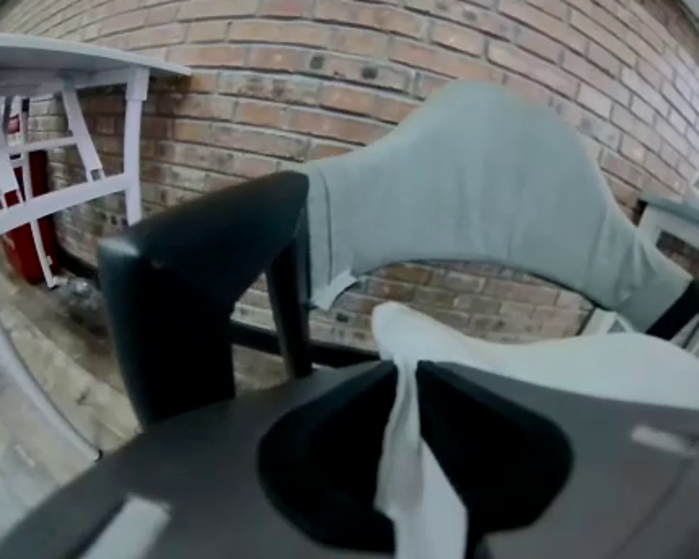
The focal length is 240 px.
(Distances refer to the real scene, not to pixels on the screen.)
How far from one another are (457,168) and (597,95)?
512 mm

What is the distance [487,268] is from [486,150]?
0.367 meters

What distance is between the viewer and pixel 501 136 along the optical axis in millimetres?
249

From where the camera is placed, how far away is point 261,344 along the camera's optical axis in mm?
785

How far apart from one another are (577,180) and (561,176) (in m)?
0.029

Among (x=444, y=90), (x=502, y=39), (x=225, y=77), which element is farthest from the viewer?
(x=225, y=77)

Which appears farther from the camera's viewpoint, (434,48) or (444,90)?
(434,48)

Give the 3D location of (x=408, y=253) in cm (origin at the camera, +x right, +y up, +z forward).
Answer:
(7.0, 3.1, 28.9)

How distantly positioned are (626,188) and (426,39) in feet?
2.125

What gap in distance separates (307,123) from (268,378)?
693 millimetres

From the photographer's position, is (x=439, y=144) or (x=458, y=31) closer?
(x=439, y=144)

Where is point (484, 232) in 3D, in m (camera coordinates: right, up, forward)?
(0.186, 0.063, 0.301)

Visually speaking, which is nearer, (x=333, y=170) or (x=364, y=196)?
(x=333, y=170)

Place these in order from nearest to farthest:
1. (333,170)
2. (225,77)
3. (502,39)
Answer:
(333,170)
(502,39)
(225,77)

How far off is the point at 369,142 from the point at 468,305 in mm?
482

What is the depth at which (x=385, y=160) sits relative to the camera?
0.209 m

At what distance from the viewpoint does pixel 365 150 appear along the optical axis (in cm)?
19.7

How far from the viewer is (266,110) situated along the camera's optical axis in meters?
0.446

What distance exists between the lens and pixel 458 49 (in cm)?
32.3

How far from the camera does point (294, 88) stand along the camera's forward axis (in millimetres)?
417

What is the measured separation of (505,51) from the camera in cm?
30.1

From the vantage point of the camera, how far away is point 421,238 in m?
0.285

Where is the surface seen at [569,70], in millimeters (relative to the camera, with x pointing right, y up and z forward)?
(462, 451, 280)
